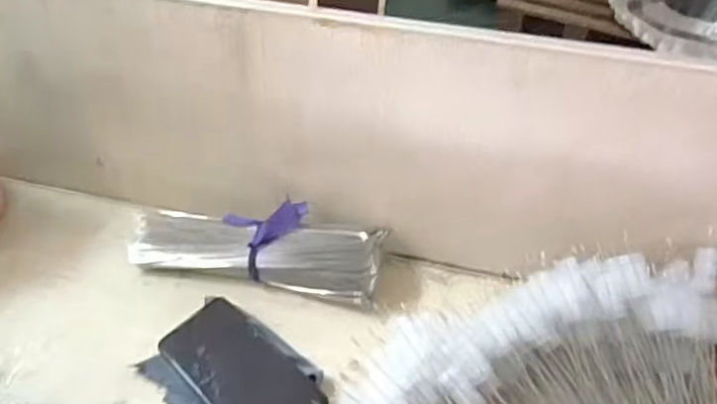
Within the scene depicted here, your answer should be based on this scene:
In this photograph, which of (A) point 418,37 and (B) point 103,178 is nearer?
(A) point 418,37

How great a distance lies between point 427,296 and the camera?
63.8cm

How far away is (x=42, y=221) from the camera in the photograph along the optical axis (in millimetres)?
673

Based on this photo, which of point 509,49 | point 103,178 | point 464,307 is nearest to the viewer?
point 509,49

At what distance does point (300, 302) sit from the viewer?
2.003ft

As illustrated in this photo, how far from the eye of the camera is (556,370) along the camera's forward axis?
20.80 inches

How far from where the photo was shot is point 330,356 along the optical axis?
1.841 feet

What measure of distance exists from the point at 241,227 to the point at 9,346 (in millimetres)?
241

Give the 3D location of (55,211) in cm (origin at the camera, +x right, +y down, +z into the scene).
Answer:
(-35.1, 1.1, 68.6)

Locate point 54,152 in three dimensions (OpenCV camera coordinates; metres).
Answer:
(-0.352, -0.057, 0.686)

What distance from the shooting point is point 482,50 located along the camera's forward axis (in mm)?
508

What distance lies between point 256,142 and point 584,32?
2.371 metres

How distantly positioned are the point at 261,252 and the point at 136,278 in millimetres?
138

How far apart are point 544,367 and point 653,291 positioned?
0.125 metres

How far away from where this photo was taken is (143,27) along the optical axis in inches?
22.44

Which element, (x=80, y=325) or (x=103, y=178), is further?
(x=103, y=178)

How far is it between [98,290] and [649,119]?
54.9cm

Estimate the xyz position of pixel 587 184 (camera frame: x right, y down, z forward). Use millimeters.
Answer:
(216, -16, 556)

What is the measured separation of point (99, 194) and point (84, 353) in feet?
0.727

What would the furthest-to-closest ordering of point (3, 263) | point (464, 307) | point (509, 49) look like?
point (3, 263), point (464, 307), point (509, 49)

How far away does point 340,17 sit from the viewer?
1.694ft

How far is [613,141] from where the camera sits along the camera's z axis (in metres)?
0.521
